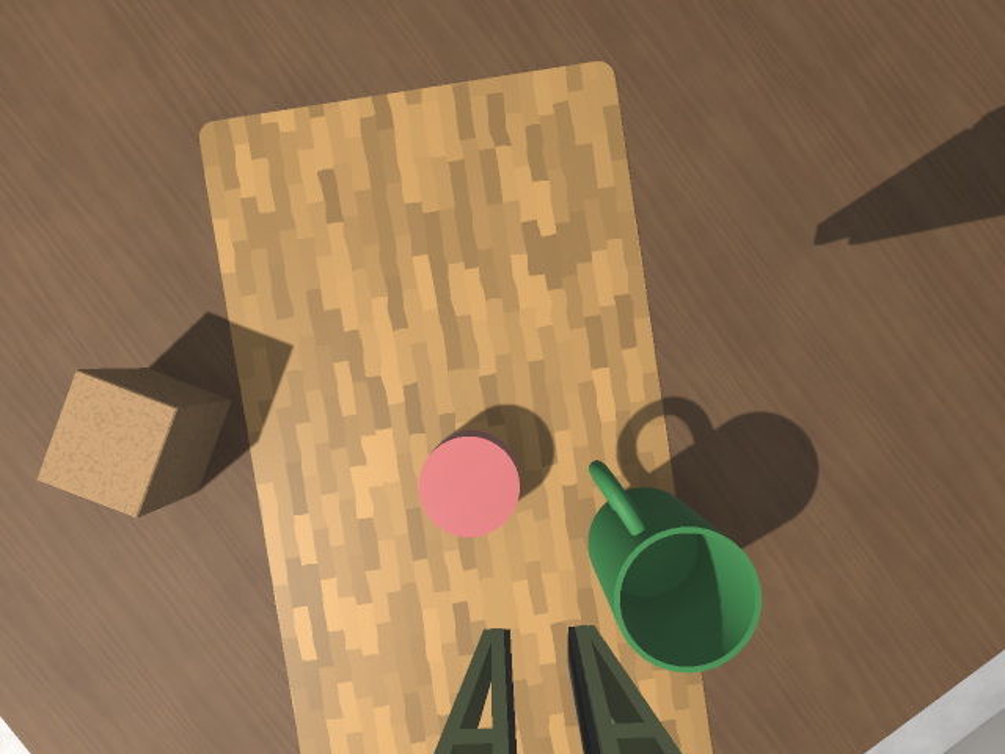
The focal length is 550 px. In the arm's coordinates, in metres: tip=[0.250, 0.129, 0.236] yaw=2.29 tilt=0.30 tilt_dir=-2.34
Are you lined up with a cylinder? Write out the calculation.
Cylinder: pixel (470, 484)
Where the gripper would land: (516, 462)
Gap right in the picture ≈ -0.029 m
Gap up in the picture ≈ -0.007 m
Picture right, in the arm's axes = (cos(yaw), sin(yaw)) = (cos(2.29), sin(2.29)) = (-0.659, 0.752)
Picture up, in the arm's axes = (-sin(yaw), cos(yaw)) = (-0.752, -0.659)
Move = gap right × picture right + gap up × picture up = -0.029 × (-0.659, 0.752) + (-0.007) × (-0.752, -0.659) = (0.024, -0.017) m
New position = tip + move = (0.250, 0.129) + (0.024, -0.017) = (0.274, 0.112) m
Distance to move = √(0.024² + (-0.017)²) = 0.029 m
Lined up (within 0.02 m)? 0.029 ≥ 0.02, so no
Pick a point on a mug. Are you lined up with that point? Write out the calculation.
Mug: pixel (672, 578)
Where the gripper would land: (516, 462)
Gap right in the picture ≈ 0.098 m
Gap up in the picture ≈ -0.076 m
Picture right, in the arm's axes = (cos(yaw), sin(yaw)) = (cos(2.29), sin(2.29)) = (-0.659, 0.752)
Picture up, in the arm's axes = (-sin(yaw), cos(yaw)) = (-0.752, -0.659)
Move = gap right × picture right + gap up × picture up = 0.098 × (-0.659, 0.752) + (-0.076) × (-0.752, -0.659) = (-0.007, 0.124) m
New position = tip + move = (0.250, 0.129) + (-0.007, 0.124) = (0.243, 0.253) m
Distance to move = √((-0.007)² + 0.124²) = 0.124 m
Lined up (within 0.02 m)? 0.124 ≥ 0.02, so no
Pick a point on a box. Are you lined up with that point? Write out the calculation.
Box: pixel (132, 439)
Where the gripper would land: (516, 462)
Gap right in the picture ≈ -0.207 m
Gap up in the picture ≈ 0.029 m
Picture right, in the arm's axes = (cos(yaw), sin(yaw)) = (cos(2.29), sin(2.29)) = (-0.659, 0.752)
Picture up, in the arm's axes = (-sin(yaw), cos(yaw)) = (-0.752, -0.659)
Move = gap right × picture right + gap up × picture up = -0.207 × (-0.659, 0.752) + 0.029 × (-0.752, -0.659) = (0.115, -0.175) m
New position = tip + move = (0.250, 0.129) + (0.115, -0.175) = (0.365, -0.046) m
Distance to move = √(0.115² + (-0.175)²) = 0.209 m
Lined up (within 0.02 m)? 0.209 ≥ 0.02, so no
